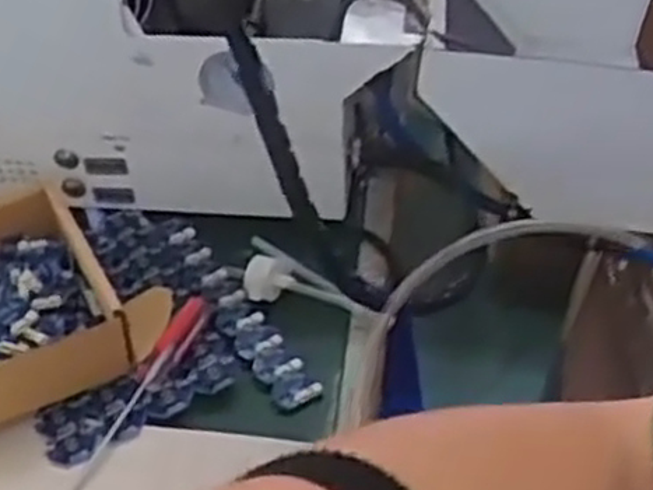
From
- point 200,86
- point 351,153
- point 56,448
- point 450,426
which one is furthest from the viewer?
point 351,153

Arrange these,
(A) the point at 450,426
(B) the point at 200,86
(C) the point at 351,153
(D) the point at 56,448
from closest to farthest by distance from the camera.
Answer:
1. (A) the point at 450,426
2. (D) the point at 56,448
3. (B) the point at 200,86
4. (C) the point at 351,153

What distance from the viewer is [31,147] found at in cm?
68.2

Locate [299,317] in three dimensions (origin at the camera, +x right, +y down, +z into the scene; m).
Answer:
(-0.017, 0.046, 0.653)

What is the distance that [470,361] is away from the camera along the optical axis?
5.263 feet

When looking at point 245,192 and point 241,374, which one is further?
point 245,192

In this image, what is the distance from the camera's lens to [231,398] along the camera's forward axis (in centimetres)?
60.6

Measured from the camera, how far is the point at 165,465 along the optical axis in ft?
1.908

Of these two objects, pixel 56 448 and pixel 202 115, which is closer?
pixel 56 448

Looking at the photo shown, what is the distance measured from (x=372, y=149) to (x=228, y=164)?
10.1cm

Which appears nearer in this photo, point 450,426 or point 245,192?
point 450,426

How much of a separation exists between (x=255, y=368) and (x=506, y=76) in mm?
227

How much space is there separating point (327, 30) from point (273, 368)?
0.211 metres

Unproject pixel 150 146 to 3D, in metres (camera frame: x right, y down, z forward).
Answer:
(-0.116, -0.065, 0.677)

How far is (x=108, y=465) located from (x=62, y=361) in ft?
0.211

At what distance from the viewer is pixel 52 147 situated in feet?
2.235

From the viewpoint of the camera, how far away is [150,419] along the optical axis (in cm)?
59.3

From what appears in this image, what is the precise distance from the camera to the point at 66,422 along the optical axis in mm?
593

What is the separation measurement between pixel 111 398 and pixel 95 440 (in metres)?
0.028

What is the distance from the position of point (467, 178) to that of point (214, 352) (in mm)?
226

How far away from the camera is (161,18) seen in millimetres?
640

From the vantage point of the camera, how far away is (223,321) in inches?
25.32

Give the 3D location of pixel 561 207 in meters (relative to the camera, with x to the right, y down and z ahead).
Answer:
(0.157, -0.025, 0.705)
